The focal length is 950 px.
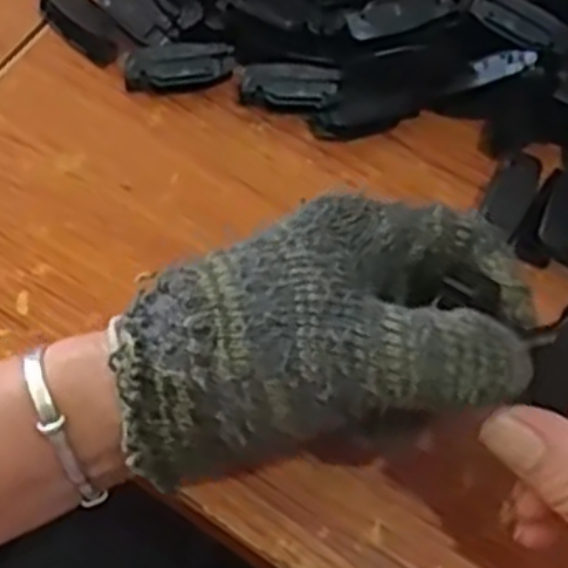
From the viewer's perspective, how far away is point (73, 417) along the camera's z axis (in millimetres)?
295

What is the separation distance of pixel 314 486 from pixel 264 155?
0.145 meters

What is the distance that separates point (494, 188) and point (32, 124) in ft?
0.662

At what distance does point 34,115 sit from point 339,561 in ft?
0.743

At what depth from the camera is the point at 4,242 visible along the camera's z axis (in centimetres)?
38.3

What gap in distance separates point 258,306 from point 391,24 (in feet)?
0.595

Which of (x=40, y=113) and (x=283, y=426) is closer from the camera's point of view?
(x=283, y=426)

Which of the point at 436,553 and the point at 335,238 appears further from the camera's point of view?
the point at 436,553

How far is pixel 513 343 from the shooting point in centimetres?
28.6

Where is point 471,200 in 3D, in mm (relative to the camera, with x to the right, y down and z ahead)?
(80, -36, 416)

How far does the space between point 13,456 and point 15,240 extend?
0.118 meters

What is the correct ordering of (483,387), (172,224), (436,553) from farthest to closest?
(172,224) → (436,553) → (483,387)

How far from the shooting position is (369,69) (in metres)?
0.415

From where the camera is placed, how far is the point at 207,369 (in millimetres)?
284

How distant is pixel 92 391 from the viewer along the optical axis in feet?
0.966

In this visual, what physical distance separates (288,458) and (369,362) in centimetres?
9.4

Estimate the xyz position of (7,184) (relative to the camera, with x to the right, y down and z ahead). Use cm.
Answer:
(-11.8, -4.2, 39.4)

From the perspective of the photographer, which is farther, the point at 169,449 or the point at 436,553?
the point at 436,553

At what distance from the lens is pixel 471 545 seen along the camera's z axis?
35.3 cm

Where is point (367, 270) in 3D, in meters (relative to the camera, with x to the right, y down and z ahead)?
(0.026, -0.004, 0.302)

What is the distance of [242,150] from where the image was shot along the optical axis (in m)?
0.414

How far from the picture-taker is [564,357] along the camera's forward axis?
29.3 centimetres

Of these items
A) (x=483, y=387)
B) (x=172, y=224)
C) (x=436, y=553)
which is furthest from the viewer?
(x=172, y=224)
